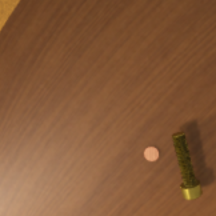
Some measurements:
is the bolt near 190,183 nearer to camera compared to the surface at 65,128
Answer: yes
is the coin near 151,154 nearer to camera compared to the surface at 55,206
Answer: yes
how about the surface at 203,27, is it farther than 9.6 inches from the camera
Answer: yes
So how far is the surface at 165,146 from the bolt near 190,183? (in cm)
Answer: 6.6 centimetres
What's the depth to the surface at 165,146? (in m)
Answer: 0.401 metres
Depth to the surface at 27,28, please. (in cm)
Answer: 43.2 centimetres
